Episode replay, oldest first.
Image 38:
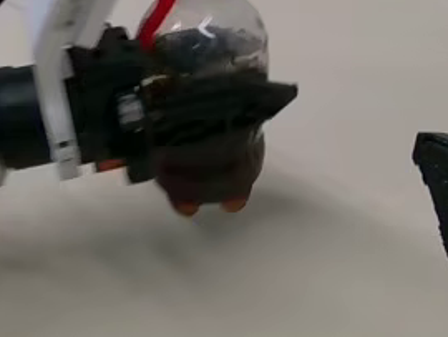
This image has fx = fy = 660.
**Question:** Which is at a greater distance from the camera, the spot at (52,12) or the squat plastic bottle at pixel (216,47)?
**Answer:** The squat plastic bottle at pixel (216,47) is the farther one.

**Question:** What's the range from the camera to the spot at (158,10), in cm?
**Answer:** The spot at (158,10) sits about 28.4 centimetres away.

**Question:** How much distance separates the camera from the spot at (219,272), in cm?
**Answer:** Roughly 34.4 centimetres.

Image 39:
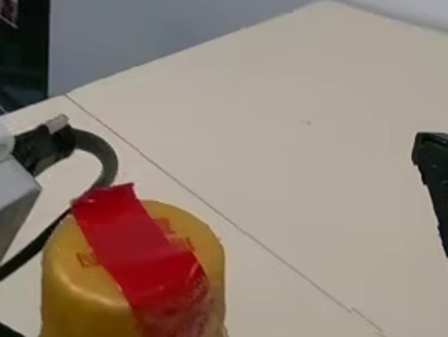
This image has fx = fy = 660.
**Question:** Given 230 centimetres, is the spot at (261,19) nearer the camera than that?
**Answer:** yes

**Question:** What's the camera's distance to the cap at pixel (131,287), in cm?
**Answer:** The depth is 9.1 centimetres.

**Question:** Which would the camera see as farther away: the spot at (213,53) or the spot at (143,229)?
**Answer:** Farther: the spot at (213,53)

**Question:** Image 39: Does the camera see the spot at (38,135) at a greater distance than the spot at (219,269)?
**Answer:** yes

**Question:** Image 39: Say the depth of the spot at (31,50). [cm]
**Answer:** The camera is 83.5 centimetres from the spot at (31,50).

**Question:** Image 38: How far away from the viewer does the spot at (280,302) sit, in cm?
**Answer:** About 33.1 centimetres.

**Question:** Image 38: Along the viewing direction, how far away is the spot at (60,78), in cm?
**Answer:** Around 26.7 centimetres.

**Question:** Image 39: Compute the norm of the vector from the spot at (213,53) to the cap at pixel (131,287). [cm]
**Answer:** approx 65.5 centimetres

